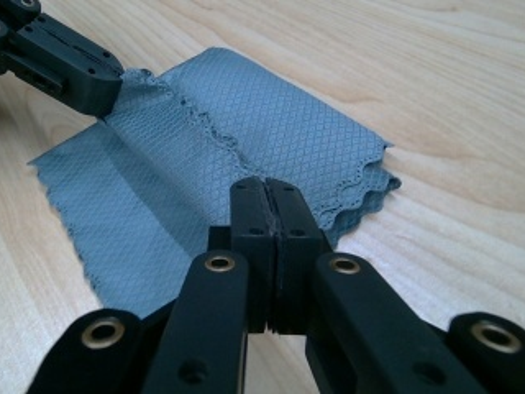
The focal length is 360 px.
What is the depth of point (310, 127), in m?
0.14
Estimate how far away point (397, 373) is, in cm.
4.6
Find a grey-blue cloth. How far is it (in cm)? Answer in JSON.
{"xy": [210, 125], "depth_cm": 13.2}
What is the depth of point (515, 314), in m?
0.11
